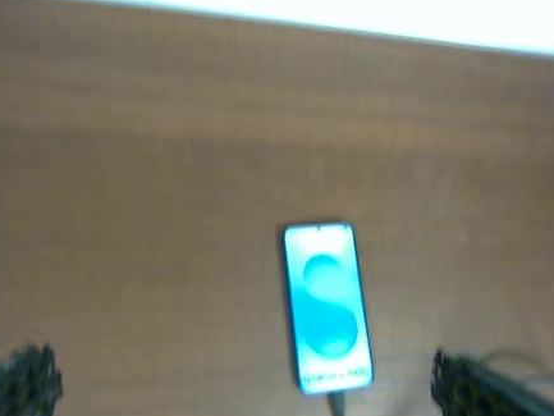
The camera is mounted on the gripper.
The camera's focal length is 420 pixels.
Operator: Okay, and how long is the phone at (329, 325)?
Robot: 161 mm or so.
